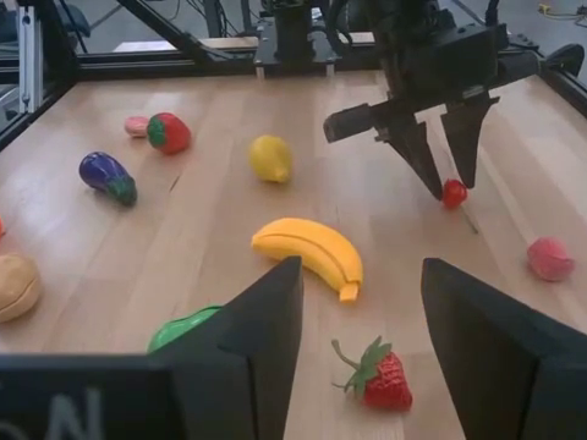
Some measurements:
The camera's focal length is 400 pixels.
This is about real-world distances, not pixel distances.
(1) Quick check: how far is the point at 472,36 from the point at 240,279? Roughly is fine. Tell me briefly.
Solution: Just about 24 cm.
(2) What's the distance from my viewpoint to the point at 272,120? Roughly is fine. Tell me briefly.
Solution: 51 cm, roughly.
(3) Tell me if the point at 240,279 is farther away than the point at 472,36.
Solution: Yep.
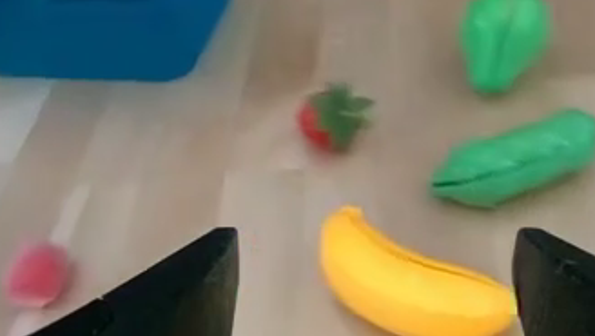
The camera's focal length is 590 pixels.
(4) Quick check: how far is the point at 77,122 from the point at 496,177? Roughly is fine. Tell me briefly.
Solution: Just about 27 cm.
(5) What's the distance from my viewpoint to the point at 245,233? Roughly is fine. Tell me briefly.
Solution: 31 cm, roughly.
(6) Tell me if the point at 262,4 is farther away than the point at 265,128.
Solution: Yep.
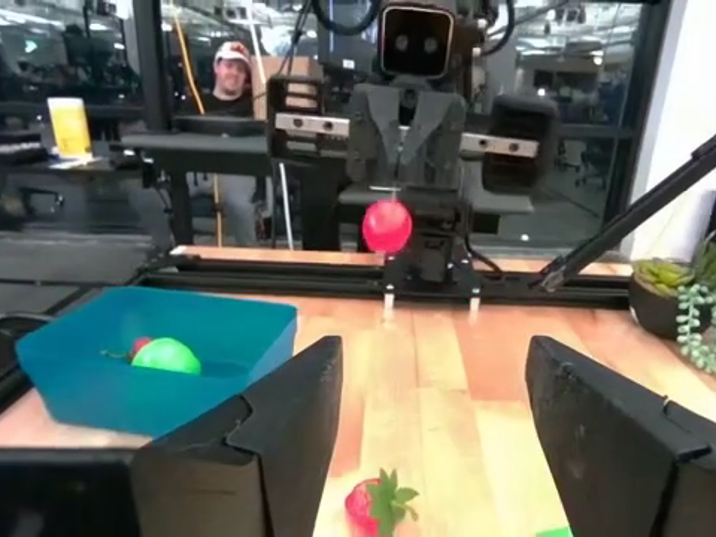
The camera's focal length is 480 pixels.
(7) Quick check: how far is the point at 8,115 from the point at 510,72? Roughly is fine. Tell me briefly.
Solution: Just about 337 cm.
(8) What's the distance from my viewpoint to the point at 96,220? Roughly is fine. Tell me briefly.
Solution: 347 cm, roughly.
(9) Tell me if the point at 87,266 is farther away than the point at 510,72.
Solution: Nope.
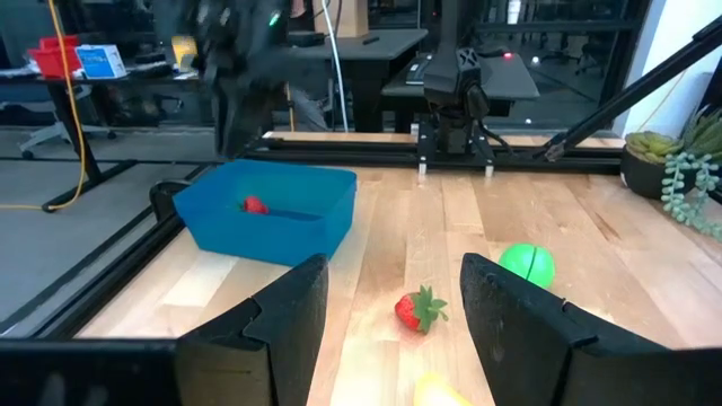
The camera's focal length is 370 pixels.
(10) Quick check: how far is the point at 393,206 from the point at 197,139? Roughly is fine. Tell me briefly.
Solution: Just about 320 cm.
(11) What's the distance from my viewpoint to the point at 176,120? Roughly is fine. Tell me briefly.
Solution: 357 cm, roughly.
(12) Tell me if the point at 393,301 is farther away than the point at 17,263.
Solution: Nope.
